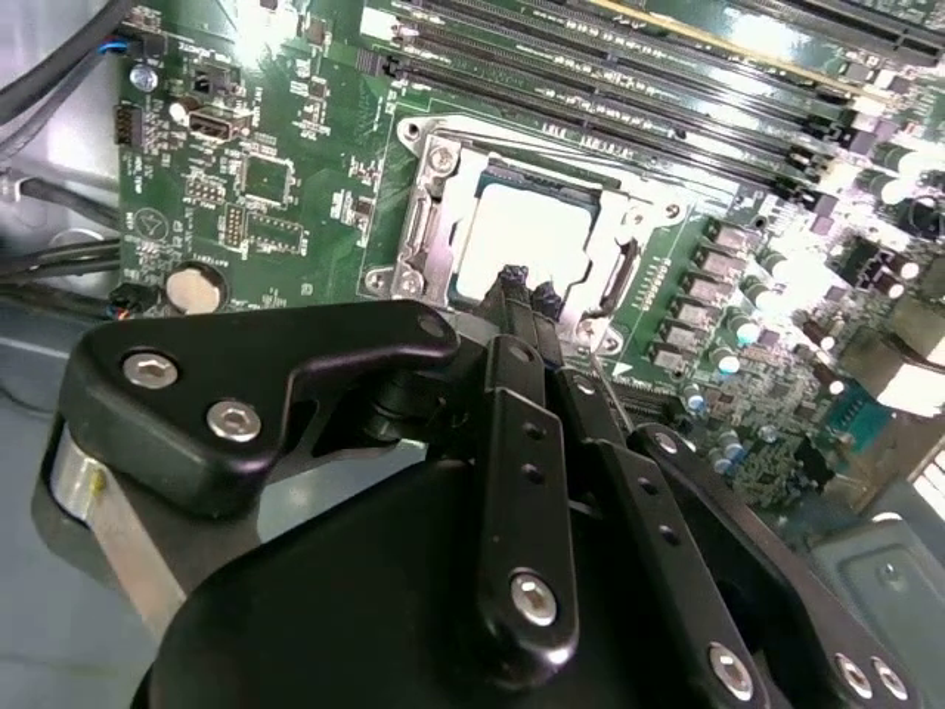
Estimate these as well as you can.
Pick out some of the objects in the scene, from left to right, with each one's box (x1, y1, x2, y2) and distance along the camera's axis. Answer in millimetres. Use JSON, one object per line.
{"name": "black cable", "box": [0, 0, 134, 126], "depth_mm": 148}
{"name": "black cable", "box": [0, 239, 120, 278], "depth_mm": 228}
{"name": "black cable", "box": [0, 256, 120, 284], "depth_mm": 231}
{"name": "black cable", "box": [0, 52, 103, 165], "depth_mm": 150}
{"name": "black cable", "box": [0, 284, 109, 321], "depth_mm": 244}
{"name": "black cable", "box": [19, 177, 120, 230], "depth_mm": 222}
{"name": "green computer motherboard", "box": [115, 0, 945, 507], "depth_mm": 204}
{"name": "black ram slot", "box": [393, 59, 775, 191], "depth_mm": 187}
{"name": "black ram slot", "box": [415, 28, 790, 161], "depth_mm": 189}
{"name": "black ram slot", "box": [737, 0, 945, 66], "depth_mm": 173}

